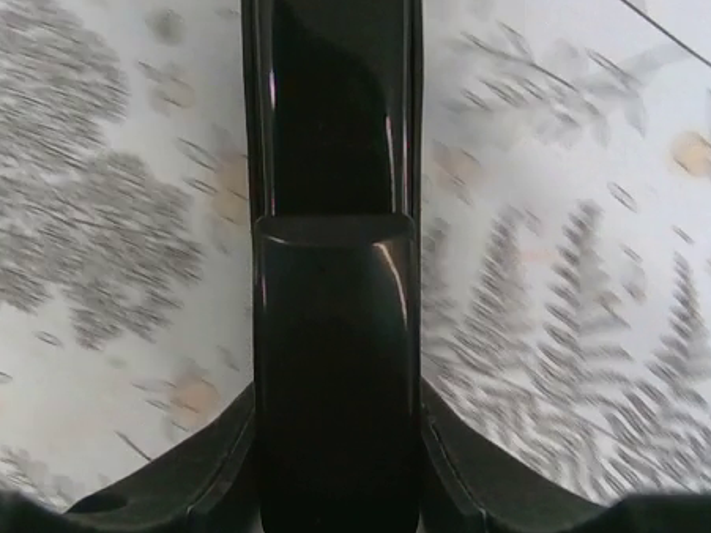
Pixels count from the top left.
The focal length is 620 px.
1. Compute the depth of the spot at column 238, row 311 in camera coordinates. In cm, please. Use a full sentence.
The distance from the camera to the spot at column 238, row 311 is 15.8 cm.
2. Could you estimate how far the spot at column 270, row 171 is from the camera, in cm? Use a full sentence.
Judging by eye, the spot at column 270, row 171 is 10.8 cm from the camera.
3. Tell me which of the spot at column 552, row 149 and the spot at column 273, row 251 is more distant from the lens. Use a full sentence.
Given the spot at column 552, row 149 and the spot at column 273, row 251, the farther one from the lens is the spot at column 552, row 149.
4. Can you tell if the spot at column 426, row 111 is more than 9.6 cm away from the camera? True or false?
true
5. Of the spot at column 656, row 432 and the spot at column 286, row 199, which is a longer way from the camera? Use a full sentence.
As for the spot at column 656, row 432 and the spot at column 286, row 199, the farther away is the spot at column 656, row 432.
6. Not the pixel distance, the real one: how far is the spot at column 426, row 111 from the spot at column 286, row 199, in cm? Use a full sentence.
In the real scene, the spot at column 426, row 111 and the spot at column 286, row 199 are separated by 5.4 cm, point to point.
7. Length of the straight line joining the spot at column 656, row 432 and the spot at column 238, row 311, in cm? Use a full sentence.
The spot at column 656, row 432 and the spot at column 238, row 311 sit about 12.1 cm from each other.
